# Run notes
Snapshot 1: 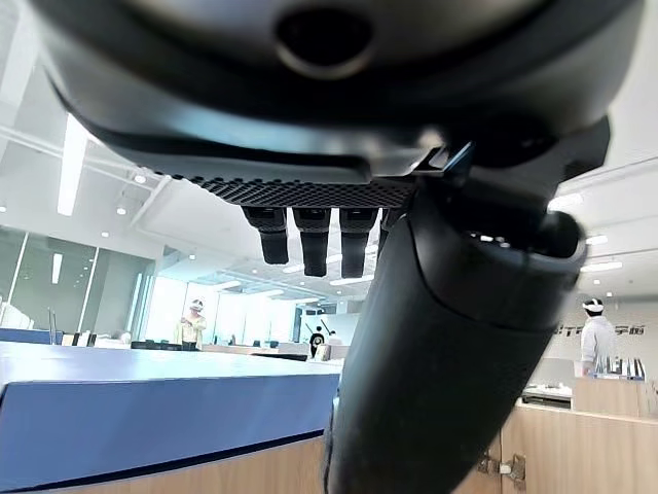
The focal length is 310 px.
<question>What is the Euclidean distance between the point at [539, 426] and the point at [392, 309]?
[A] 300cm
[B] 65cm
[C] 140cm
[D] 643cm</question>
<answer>[B]</answer>
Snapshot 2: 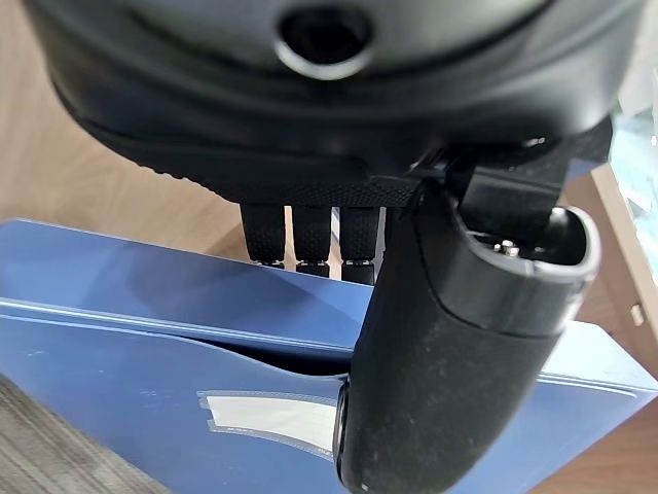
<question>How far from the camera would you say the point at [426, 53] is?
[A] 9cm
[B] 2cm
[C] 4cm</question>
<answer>[C]</answer>
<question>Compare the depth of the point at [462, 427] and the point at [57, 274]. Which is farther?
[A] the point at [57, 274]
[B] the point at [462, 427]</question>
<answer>[A]</answer>
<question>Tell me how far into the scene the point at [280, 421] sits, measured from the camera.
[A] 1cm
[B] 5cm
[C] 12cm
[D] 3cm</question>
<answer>[C]</answer>
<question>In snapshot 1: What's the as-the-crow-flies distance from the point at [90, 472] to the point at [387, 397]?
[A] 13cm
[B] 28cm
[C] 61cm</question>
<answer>[A]</answer>
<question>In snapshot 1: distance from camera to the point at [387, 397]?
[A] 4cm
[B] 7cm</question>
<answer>[B]</answer>
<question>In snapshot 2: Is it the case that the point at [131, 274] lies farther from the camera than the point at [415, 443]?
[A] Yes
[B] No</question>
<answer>[A]</answer>
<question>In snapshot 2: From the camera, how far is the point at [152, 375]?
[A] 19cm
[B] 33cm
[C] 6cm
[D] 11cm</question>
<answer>[D]</answer>
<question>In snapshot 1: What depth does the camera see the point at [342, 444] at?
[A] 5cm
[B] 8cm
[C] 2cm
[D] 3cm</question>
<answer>[B]</answer>
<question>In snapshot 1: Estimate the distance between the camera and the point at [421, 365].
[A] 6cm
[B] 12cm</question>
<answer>[A]</answer>
